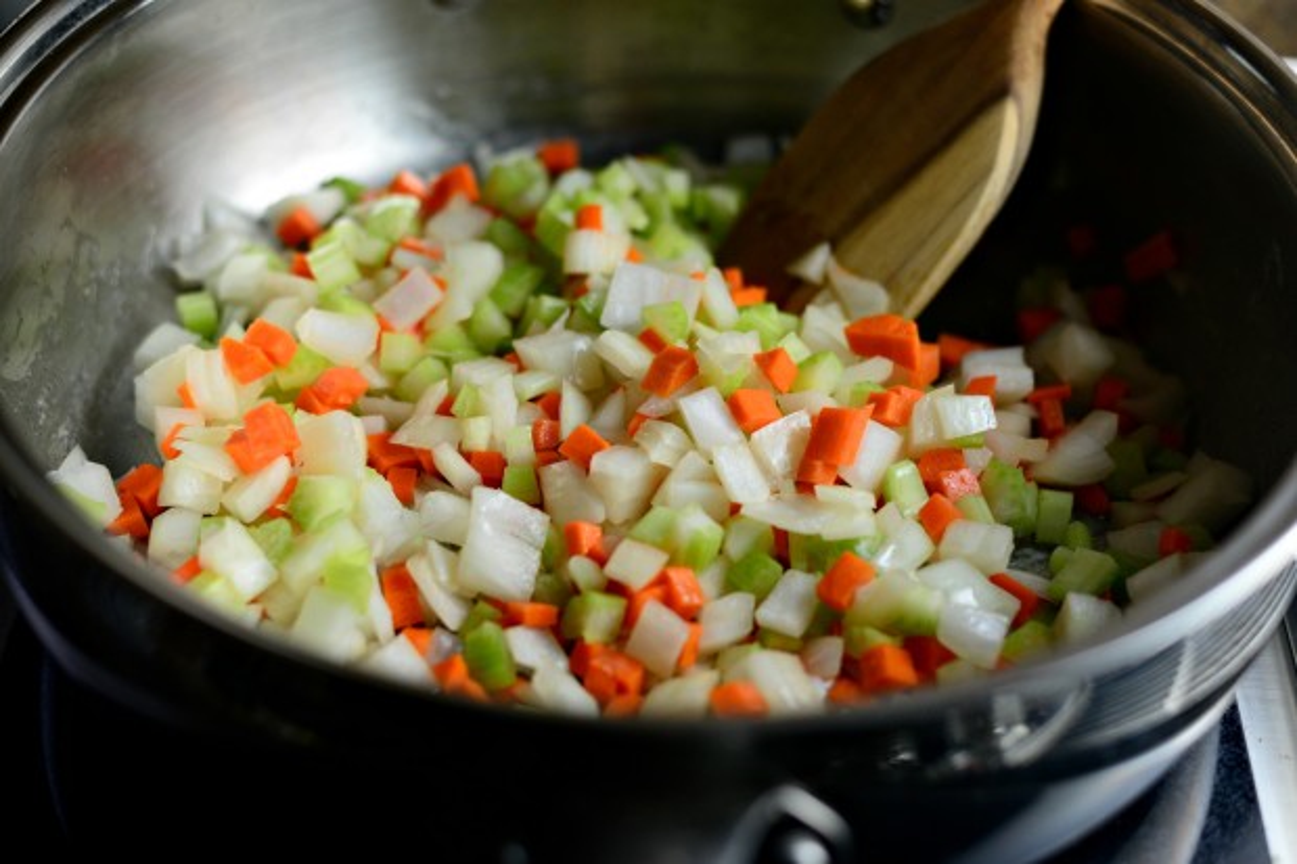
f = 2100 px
- How far into the scene is the green celery piece seen at 1009,496, counting from the camera?
1: 0.61 m 2: 0.40 m 3: 0.26 m
- 2
- What's the length of the vector from the chopped vegetable pile seen at 636,450 to the green celery piece seen at 1009,496?
1: 0.13 m 2: 0.25 m 3: 0.07 m
- 3
- Distance of pixel 783,421 from the lens?
1: 0.24 m 2: 0.39 m 3: 0.14 m 4: 0.64 m
- 2
- Depth estimate for the diced carrot seen at 885,339, please.
1: 0.10 m 2: 0.42 m 3: 0.20 m 4: 0.88 m
- 2
- camera to the chopped vegetable pile seen at 636,450 distance pls
1: 0.19 m 2: 0.39 m
- 2
- Measure the straight-line distance from the diced carrot seen at 885,339 to pixel 969,97.
1: 0.12 m 2: 0.06 m
- 2
- Say how far pixel 1241,484 is from pixel 7,201.
1: 0.24 m 2: 0.40 m
- 1
- Tell me if pixel 969,97 is nearer to the camera than 0.2 m.
1: Yes 2: No
- 2
